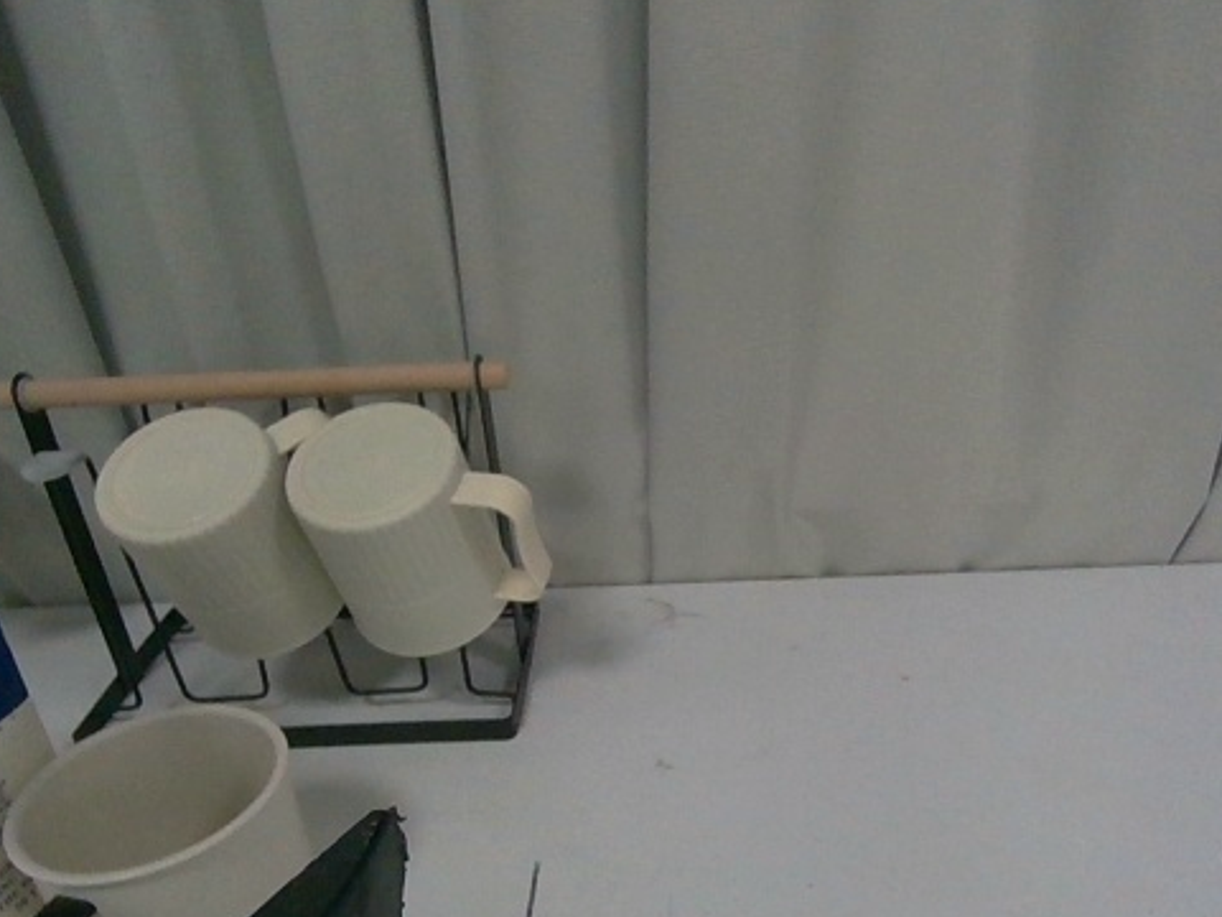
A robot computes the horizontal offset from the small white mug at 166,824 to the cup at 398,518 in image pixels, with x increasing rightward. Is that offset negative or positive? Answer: positive
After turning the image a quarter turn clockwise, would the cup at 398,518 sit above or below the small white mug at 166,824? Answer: below
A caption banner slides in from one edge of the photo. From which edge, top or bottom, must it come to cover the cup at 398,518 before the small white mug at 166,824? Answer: top
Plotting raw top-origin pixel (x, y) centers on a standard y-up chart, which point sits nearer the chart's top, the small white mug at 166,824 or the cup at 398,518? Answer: the small white mug
